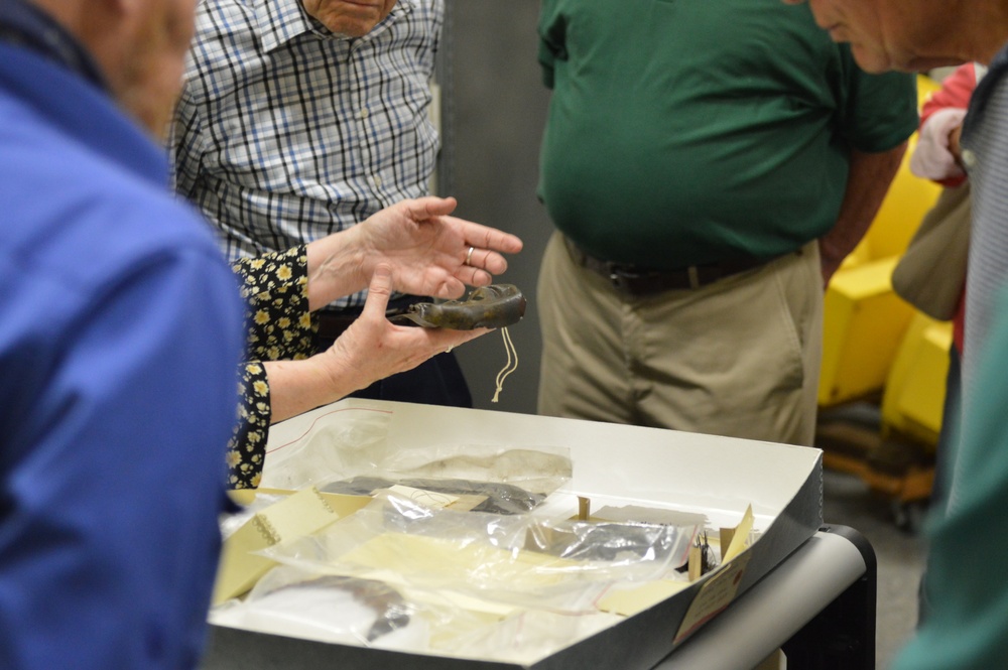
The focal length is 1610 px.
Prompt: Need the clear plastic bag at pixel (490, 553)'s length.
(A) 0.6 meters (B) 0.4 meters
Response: B

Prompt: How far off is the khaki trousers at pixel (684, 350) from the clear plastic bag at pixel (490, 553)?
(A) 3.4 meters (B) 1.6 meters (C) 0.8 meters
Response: C

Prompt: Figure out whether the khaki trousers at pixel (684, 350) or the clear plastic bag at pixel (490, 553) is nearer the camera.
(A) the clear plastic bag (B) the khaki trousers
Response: A

